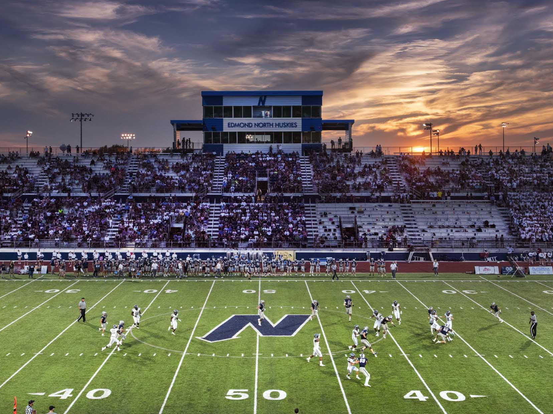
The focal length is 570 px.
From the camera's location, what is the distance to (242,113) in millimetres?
63430

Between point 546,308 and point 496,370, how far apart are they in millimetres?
11331

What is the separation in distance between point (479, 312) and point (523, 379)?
9.77 m

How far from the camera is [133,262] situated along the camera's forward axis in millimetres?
40369

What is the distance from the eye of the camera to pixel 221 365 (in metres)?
21.6

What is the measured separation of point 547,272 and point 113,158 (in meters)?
43.3

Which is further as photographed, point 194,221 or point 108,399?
point 194,221

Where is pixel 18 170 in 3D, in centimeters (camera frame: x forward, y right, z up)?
(5826, -2645, 378)

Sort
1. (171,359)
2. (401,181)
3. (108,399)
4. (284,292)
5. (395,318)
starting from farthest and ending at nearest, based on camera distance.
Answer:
(401,181) > (284,292) > (395,318) > (171,359) > (108,399)

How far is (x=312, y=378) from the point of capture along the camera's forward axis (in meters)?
20.4

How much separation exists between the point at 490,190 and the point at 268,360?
40.2 meters

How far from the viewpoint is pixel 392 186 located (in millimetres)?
56934

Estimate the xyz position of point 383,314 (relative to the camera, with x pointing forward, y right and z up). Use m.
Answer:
(29.40, 5.47, -5.49)

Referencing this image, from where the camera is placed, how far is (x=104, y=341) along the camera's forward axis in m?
24.4

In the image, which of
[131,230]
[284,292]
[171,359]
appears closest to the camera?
[171,359]

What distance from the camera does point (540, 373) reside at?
68.6 ft

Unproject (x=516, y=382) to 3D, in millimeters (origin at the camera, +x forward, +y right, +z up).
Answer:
(19968, 8266, -6079)

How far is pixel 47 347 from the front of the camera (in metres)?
23.6

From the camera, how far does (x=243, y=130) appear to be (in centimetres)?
6360

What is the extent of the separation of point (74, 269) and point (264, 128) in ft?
95.7

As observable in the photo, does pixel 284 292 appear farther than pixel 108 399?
Yes

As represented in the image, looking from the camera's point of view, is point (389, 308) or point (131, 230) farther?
point (131, 230)

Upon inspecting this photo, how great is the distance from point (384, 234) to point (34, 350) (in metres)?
32.1
